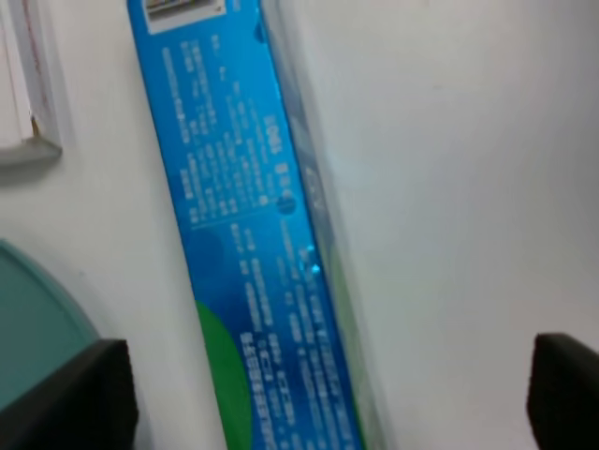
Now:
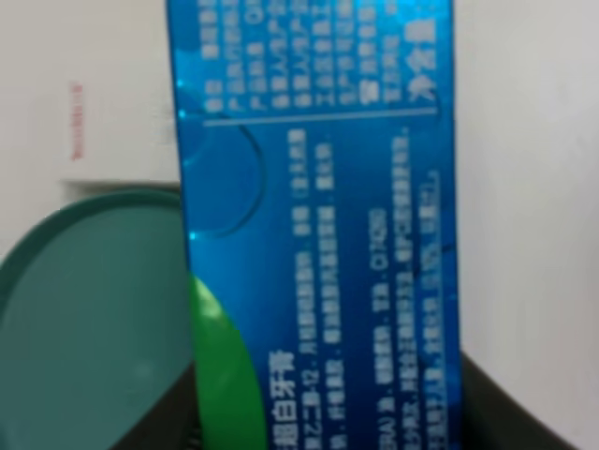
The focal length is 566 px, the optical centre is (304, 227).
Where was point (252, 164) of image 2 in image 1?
moved
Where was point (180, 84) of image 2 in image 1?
moved
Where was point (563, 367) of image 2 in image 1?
[481, 313]
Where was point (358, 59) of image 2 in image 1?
moved
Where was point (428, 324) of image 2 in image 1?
moved
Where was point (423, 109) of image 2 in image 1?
moved
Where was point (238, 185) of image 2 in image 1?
moved
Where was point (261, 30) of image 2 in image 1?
moved
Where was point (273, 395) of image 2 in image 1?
moved
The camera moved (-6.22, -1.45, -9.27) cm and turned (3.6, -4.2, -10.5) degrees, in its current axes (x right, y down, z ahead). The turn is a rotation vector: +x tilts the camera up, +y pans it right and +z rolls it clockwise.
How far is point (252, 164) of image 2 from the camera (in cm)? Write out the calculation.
Same point in image 1: it moved, so can't triangulate
Depth: about 8.2 cm
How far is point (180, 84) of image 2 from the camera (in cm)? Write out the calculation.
Same point in image 1: it moved, so can't triangulate
Depth: about 8.2 cm
